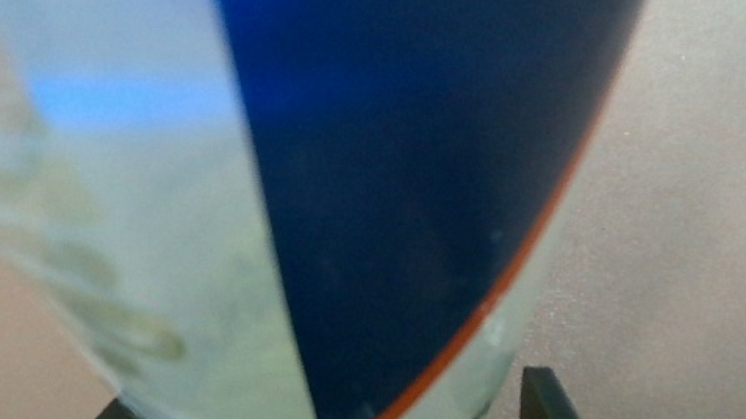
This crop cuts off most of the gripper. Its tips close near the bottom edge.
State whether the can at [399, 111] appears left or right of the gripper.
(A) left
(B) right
B

